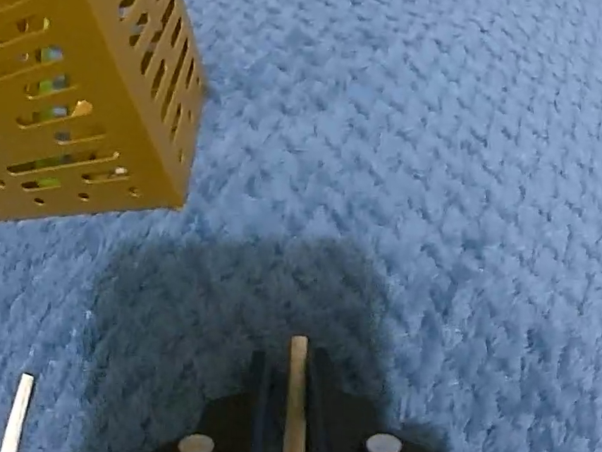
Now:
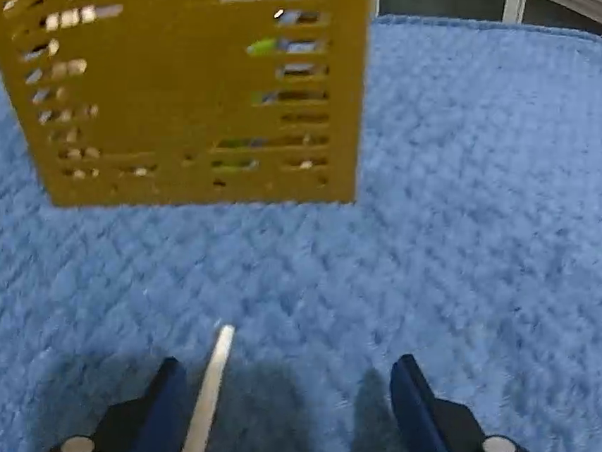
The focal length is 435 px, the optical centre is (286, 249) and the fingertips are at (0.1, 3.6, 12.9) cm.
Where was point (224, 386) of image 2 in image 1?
[25, 435]
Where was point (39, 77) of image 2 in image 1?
out of view
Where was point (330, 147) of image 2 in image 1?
[122, 157]
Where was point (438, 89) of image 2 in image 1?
[354, 19]
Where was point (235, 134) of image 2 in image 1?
[20, 158]
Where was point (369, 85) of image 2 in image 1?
[260, 27]
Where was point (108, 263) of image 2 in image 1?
out of view
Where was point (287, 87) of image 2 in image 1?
[45, 104]
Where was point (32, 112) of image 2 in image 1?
out of view
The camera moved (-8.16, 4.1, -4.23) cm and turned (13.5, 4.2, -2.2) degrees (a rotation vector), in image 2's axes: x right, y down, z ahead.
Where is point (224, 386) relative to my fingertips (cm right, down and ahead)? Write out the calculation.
In image 1: (25, 435)
Lens distortion: too large to triangulate
Depth ≈ 13.9 cm
Right of the camera ≈ -2.0 cm
Down from the camera ≈ 4.6 cm
Offset = (right, down, depth) - fingertips = (-2.0, 4.6, 13.9) - (0.1, 3.6, 12.9) = (-2.1, 1.0, 1.0) cm
If I closed now, would that point be between the fingertips? maybe
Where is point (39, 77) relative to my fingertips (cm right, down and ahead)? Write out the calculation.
In image 1: out of view, so can't triangulate
Depth ≈ 14.8 cm
Right of the camera ≈ -10.1 cm
Down from the camera ≈ -7.1 cm
Offset = (right, down, depth) - fingertips = (-10.1, -7.1, 14.8) - (0.1, 3.6, 12.9) = (-10.2, -10.7, 1.9) cm
If I closed now, would that point be between the fingertips? no
